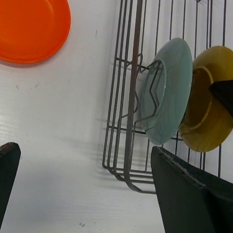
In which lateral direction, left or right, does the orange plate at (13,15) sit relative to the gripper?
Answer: left
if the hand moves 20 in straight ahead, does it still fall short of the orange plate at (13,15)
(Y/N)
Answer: N
